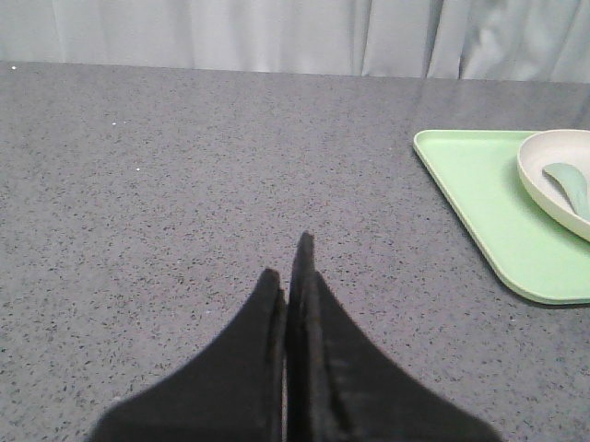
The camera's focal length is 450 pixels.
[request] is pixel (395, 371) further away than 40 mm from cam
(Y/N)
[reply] Y
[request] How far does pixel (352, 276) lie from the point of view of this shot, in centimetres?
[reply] Around 35.9 cm
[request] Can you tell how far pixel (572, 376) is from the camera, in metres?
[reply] Around 0.303 m
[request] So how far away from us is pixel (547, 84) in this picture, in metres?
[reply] Around 0.762 m
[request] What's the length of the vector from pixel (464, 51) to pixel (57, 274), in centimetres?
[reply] Around 66.7 cm
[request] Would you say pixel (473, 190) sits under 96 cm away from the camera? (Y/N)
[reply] Y
